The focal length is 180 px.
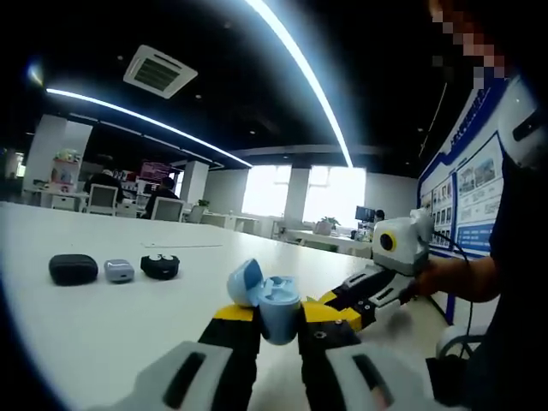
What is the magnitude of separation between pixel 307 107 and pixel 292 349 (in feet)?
10.650

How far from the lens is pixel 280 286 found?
10.6cm

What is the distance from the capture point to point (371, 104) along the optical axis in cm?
212.4

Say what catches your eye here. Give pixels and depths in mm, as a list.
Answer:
- light blue earbud case (276,306): 90 mm

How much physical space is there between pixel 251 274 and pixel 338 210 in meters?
4.880

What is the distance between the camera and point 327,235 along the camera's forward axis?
2.525 metres

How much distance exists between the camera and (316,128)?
3.361 metres

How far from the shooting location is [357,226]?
4383mm

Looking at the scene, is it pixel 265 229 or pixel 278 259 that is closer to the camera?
pixel 278 259

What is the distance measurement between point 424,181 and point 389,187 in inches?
43.60

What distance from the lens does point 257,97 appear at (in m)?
2.444

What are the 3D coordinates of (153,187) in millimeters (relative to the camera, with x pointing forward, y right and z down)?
(2625, -2215, -516)

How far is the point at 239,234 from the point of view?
101.1cm

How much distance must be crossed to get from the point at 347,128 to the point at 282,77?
5.803 ft

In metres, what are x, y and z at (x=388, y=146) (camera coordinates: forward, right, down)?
(3.330, 2.502, -1.596)

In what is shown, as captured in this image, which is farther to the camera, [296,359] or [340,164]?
[340,164]

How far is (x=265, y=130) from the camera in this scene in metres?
3.732
